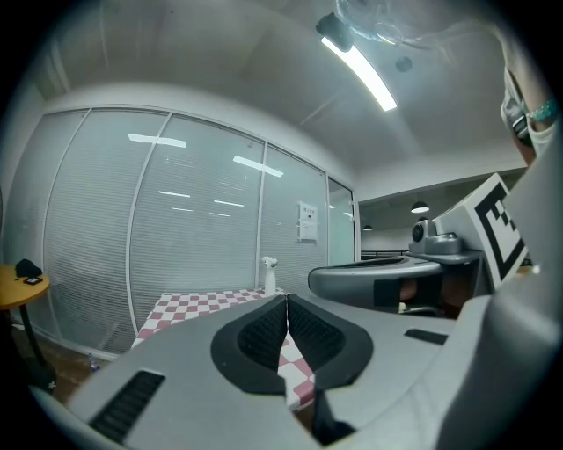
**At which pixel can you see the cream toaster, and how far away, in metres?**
not in this picture

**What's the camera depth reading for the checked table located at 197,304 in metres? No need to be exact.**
0.7 m

